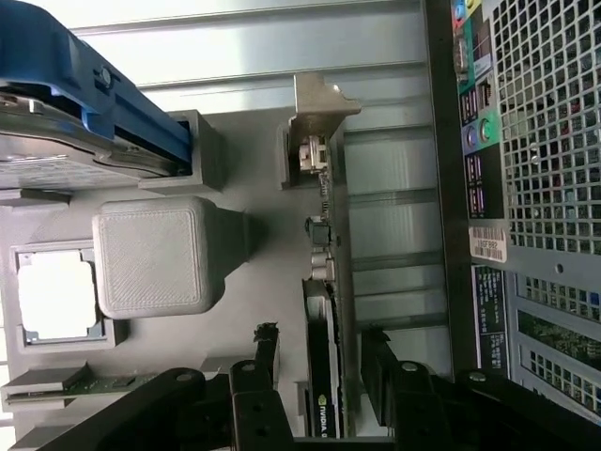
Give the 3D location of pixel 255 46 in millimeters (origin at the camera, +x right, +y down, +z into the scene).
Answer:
(-27, -115, 230)

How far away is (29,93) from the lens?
0.270 ft

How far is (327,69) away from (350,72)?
0.015 metres

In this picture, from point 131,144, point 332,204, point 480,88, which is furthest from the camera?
point 480,88

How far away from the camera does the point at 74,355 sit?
9.03 inches

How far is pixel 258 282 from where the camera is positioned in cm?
23.0

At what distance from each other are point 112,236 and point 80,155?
0.053 meters

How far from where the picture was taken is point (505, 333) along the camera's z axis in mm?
217

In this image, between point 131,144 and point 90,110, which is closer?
point 90,110

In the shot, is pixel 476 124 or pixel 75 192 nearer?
pixel 476 124

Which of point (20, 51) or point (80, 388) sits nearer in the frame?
point (20, 51)

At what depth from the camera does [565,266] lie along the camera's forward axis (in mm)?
140

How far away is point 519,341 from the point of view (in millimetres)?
207

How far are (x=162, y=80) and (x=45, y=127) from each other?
15.4cm

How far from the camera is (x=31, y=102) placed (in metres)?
0.085

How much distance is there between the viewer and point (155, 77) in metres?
0.232

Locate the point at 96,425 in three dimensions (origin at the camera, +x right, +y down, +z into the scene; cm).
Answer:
(-4.3, 4.1, 7.7)

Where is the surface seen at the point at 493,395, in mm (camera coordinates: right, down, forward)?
(48, 41, 90)

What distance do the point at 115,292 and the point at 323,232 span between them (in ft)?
0.296

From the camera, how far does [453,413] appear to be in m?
0.093

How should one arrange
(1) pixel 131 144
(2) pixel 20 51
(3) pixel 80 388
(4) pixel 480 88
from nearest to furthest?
(2) pixel 20 51
(1) pixel 131 144
(4) pixel 480 88
(3) pixel 80 388

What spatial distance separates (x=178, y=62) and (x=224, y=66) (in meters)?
0.029

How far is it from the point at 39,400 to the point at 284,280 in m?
0.154
